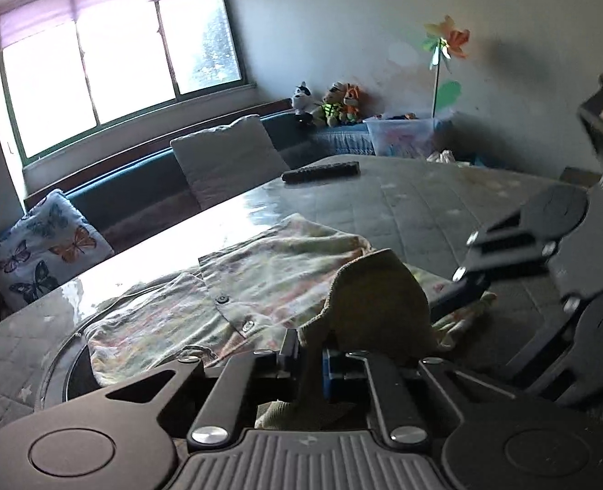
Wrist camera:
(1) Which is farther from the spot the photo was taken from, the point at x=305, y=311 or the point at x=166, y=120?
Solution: The point at x=166, y=120.
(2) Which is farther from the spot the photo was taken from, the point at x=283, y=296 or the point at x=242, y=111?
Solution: The point at x=242, y=111.
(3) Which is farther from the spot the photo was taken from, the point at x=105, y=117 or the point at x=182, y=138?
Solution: The point at x=105, y=117.
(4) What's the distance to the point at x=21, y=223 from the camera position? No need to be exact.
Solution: Around 1.3 meters.
